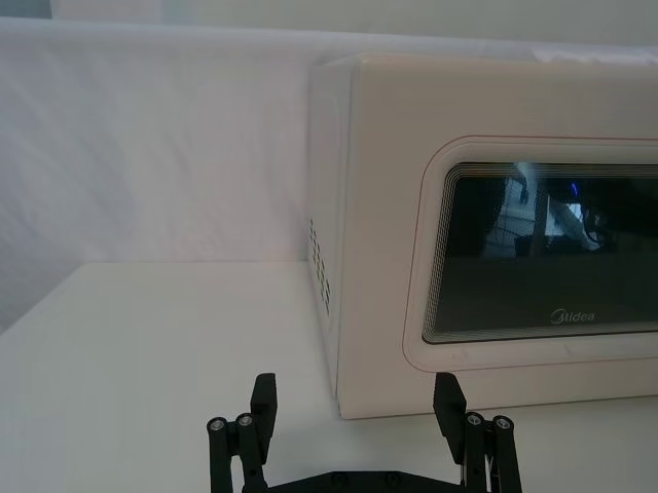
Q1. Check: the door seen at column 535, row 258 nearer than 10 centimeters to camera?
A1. No.

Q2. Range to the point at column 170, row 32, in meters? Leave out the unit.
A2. 0.447

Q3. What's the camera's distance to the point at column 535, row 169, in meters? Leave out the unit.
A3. 0.233

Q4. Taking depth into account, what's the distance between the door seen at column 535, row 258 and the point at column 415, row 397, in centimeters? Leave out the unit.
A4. 12.6

